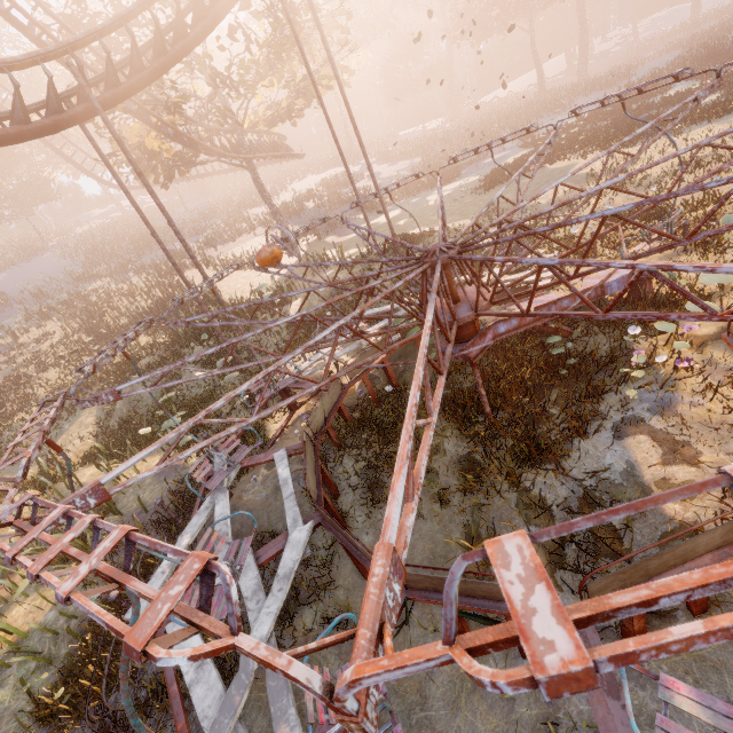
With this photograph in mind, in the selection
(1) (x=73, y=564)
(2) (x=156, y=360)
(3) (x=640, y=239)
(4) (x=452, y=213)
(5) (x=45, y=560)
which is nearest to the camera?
(5) (x=45, y=560)

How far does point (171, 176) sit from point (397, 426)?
23.1 metres

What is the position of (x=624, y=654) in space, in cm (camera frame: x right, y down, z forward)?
(41, 46, 58)

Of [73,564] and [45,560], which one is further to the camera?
[73,564]

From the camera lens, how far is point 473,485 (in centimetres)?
600

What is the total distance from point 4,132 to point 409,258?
34.6 ft

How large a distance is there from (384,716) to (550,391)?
17.1 feet

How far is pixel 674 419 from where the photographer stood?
539cm

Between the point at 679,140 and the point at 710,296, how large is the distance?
1190 cm

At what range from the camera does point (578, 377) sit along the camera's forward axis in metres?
6.74

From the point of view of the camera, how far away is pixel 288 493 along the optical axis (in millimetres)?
6277

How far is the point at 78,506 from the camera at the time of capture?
248cm

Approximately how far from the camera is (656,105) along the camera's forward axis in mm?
21109

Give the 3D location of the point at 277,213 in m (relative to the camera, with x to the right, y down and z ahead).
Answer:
(-6.06, -10.44, 25.02)

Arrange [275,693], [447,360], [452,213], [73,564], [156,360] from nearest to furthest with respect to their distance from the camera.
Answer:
[447,360] → [275,693] → [73,564] → [156,360] → [452,213]

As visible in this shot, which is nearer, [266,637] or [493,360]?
[266,637]

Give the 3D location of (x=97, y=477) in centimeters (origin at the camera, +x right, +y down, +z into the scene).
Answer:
(-898, 369, 1225)

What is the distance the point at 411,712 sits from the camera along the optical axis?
4.28m

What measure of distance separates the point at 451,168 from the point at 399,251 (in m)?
21.3

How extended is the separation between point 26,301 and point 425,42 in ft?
194

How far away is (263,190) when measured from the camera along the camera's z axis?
24406mm

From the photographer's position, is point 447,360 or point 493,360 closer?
point 447,360

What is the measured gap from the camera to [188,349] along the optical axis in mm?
16078
